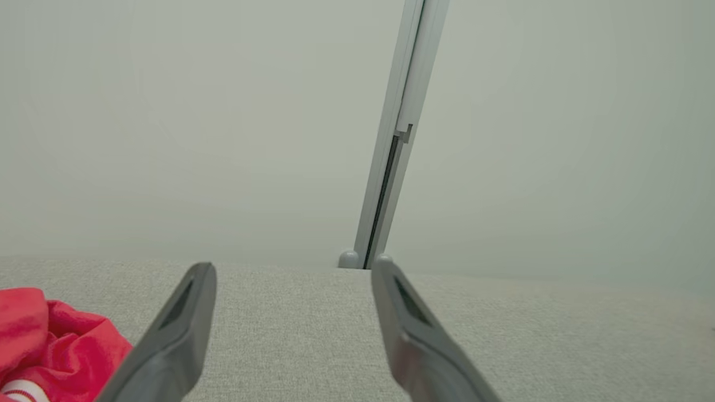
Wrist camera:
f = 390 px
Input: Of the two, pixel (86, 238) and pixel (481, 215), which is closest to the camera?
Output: Pixel (86, 238), it seems.
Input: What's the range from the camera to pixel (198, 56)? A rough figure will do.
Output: Estimated at 62 cm.
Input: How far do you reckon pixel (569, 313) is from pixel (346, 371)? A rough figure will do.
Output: That's roughly 31 cm.
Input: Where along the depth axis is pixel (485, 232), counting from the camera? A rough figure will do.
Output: Estimated at 86 cm.
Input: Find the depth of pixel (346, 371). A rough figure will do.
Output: I'd estimate 28 cm.
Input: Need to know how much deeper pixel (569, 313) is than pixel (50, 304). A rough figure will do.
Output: By about 22 cm.
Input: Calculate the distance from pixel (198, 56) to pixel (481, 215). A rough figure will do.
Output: Straight line: 61 cm.
